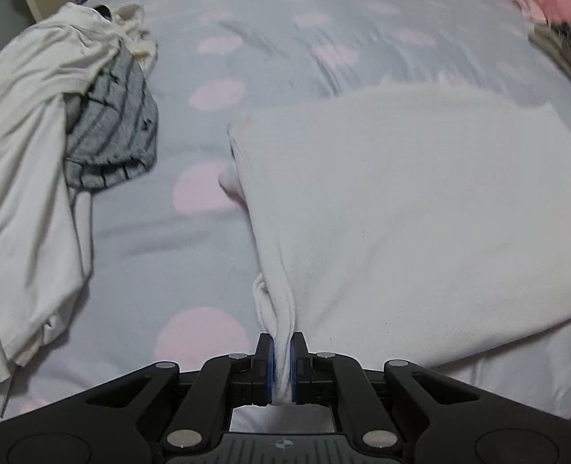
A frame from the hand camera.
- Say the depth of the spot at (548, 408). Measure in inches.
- 7.1in
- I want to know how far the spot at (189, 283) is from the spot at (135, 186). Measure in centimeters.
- 12.5cm
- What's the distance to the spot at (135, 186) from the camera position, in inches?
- 12.1in
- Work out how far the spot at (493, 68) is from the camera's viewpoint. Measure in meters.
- 0.429m
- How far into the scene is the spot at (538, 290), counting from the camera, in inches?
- 8.4in
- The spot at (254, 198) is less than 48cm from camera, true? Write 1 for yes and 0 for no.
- 1
